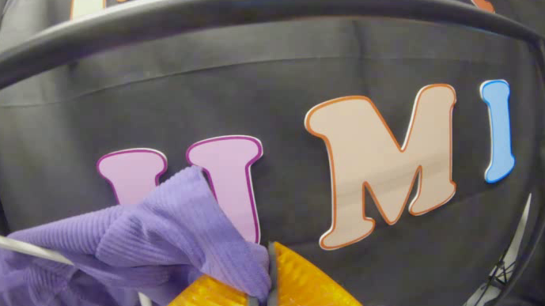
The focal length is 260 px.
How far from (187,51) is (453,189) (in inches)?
24.60

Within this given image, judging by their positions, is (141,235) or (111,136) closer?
(141,235)

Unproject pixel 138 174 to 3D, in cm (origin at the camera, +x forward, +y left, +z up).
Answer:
(39.4, 23.1, -4.5)

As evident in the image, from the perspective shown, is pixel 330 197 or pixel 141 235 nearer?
pixel 141 235

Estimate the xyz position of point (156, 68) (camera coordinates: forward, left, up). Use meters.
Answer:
(0.377, 0.198, 0.163)

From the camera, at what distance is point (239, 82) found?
387mm

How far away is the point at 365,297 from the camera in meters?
0.460

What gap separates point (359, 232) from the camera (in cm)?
43.4

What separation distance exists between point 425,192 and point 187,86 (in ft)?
1.639

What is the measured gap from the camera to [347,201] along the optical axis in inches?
16.30

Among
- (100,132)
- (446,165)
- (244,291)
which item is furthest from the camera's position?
(446,165)

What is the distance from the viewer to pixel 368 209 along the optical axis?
42.4 centimetres

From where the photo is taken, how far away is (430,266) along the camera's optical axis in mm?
471

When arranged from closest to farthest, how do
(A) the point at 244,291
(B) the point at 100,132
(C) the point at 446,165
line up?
(A) the point at 244,291
(B) the point at 100,132
(C) the point at 446,165

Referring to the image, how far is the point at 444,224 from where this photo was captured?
46.2 centimetres

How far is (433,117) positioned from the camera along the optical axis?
41.7 centimetres

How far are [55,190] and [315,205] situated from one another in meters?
0.489

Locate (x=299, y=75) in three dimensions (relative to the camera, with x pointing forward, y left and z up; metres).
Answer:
(0.393, -0.045, 0.143)

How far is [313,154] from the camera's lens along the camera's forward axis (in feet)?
1.329

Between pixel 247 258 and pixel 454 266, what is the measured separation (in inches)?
27.80

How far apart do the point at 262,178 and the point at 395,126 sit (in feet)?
0.837

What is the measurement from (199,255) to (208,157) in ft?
1.016

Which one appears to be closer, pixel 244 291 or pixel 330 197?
pixel 244 291
